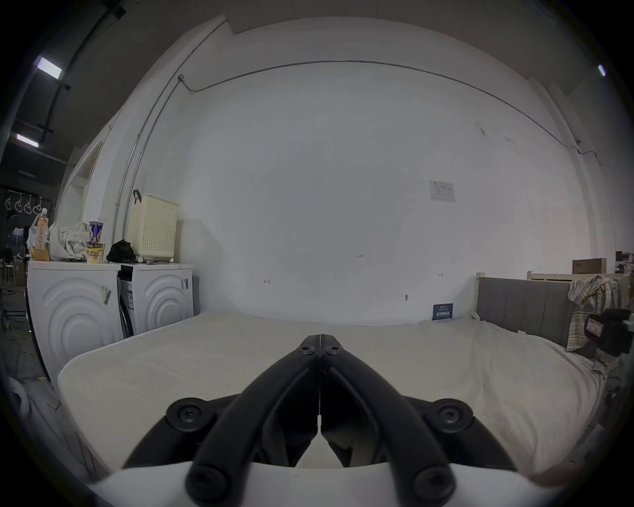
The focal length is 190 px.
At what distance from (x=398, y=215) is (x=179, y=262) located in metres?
1.882

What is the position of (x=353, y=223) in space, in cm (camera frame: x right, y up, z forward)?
(25.2, 21.0, 126.9)

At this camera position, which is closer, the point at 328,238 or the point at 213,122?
the point at 328,238

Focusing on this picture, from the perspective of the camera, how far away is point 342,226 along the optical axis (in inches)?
50.24

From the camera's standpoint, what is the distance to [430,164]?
1222mm

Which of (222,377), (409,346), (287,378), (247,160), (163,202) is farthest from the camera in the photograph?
(247,160)

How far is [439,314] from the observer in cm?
114.9

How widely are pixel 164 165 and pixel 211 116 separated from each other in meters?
0.798

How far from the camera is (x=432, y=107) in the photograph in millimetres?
1233

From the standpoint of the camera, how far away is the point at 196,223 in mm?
1432

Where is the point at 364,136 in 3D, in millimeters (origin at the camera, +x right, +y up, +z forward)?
(380, 948, 1296)

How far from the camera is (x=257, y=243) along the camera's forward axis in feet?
4.410

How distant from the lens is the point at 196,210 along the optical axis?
4.731 feet

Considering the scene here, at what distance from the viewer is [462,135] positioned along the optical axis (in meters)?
1.187

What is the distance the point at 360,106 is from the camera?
1.315 metres

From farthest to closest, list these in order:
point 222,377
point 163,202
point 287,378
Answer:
point 163,202 > point 222,377 > point 287,378

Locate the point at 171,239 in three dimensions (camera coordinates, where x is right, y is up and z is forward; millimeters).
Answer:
(-1198, 118, 1251)

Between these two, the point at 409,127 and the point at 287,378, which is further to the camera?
the point at 409,127

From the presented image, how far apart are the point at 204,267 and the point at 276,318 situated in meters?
0.752

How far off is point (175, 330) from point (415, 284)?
1.505 m

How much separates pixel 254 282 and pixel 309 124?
1.373m

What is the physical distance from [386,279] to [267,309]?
868 mm

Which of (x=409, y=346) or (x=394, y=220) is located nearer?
(x=409, y=346)
